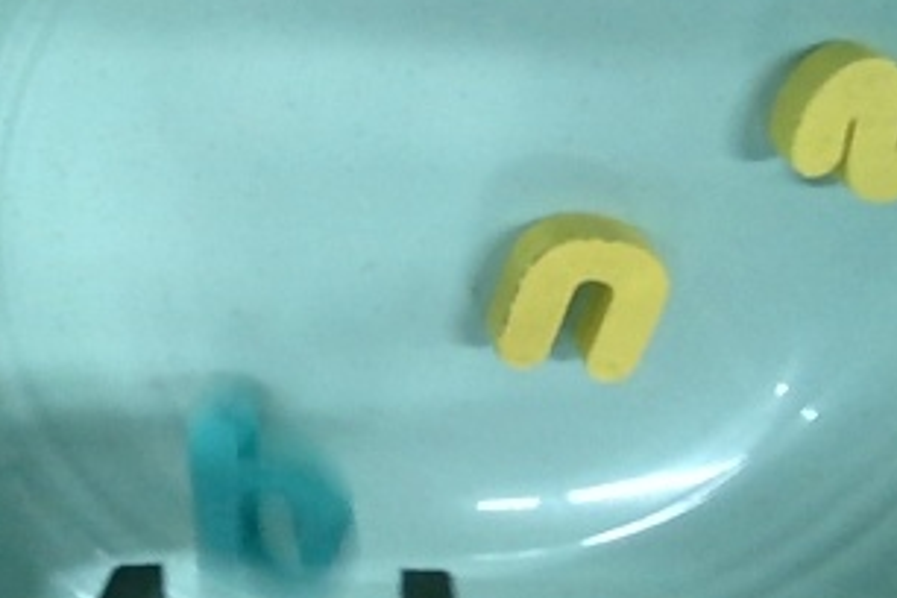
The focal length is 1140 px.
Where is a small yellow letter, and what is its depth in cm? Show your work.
Pixel: (567, 250)
Opposite edges: (502, 272), (655, 323)
Span in the image = sqrt((655 - 502)^2 + (323 - 272)^2) = 161 px
True span: about 2.4 cm
Depth = focal length * true span / span in the image = 1140 * 2.4 / 161 = 17.0 cm
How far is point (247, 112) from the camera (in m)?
0.153
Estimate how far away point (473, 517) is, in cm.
19.2
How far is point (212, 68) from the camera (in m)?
0.150
